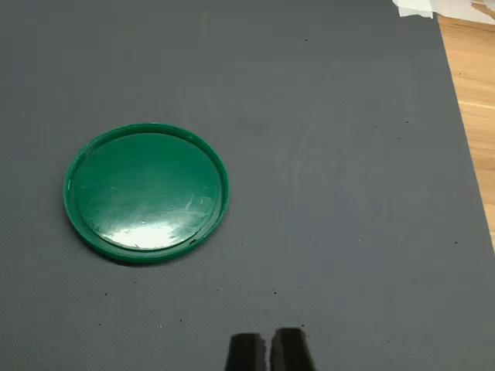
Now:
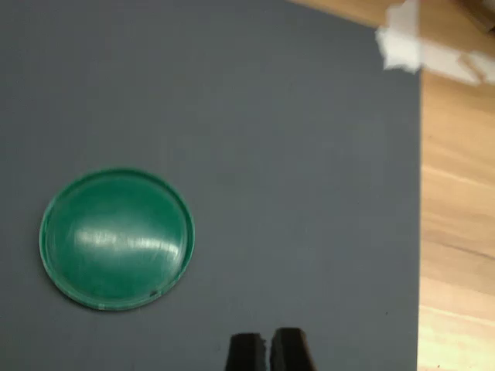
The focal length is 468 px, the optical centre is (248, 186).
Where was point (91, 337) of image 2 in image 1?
[129, 292]
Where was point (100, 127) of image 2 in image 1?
[115, 94]
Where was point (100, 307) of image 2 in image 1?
[133, 259]
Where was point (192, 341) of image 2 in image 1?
[241, 288]
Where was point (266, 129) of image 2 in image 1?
[287, 81]
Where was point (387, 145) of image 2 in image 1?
[417, 85]
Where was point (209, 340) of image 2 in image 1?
[261, 286]
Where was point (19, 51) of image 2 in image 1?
[27, 35]
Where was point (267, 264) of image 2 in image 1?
[312, 206]
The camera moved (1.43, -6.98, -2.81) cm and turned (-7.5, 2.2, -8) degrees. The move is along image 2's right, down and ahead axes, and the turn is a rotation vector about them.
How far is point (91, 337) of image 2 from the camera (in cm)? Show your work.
Match in image 1: (129, 292)
Lens distortion: small
With the camera's turn undone = (129, 292) rotated by (7.5, -2.2, 8) degrees = (103, 212)
Shift in y = 212 - 337 = -125 px
Pixels from centre = 212 - 186 = 26 px
Depth = (focal length * move down - pixels from centre * move ahead) / shift = (468 * (-6.98) - 26 * (-2.81)) / (-125) = (-3266.64 - (-73.06)) / (-125) = -3193.58 / (-125) = 25.5 cm
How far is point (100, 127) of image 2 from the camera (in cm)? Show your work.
Match in image 1: (115, 94)
Lens distortion: small
With the camera's turn undone = (115, 94) rotated by (7.5, -2.2, 8) degrees = (109, 7)
Shift in y = 7 - 127 = -120 px
Pixels from centre = 7 - 186 = -179 px
Depth = (focal length * move down - pixels from centre * move ahead) / shift = (468 * (-6.98) - (-179) * (-2.81)) / (-120) = (-3266.64 - 502.99) / (-120) = -3769.63 / (-120) = 31.4 cm
